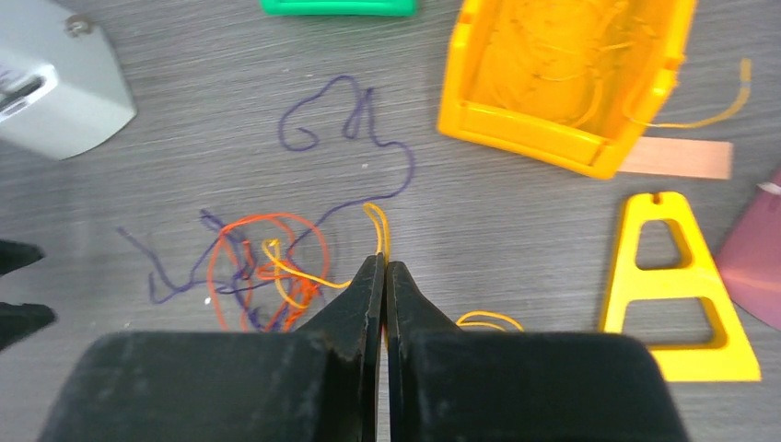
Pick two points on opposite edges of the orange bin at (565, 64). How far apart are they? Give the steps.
Real size ~ 12.2 cm
Edges: (449, 57), (670, 92)
Size in pixels = sqrt((670 - 449)**2 + (92 - 57)**2) = 224 px
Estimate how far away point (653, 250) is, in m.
0.277
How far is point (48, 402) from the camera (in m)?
0.352
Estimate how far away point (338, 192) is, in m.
0.319
